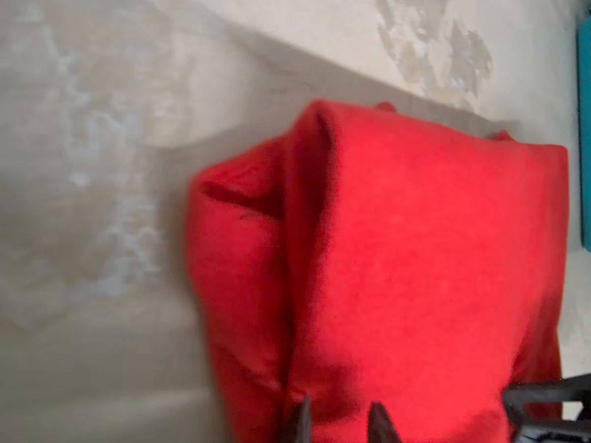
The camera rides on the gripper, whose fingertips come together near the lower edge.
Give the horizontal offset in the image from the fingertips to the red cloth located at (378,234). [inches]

0.5 in to the right

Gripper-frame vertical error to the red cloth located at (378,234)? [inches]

1.7 in up

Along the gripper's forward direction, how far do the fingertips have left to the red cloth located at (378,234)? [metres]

0.022 m

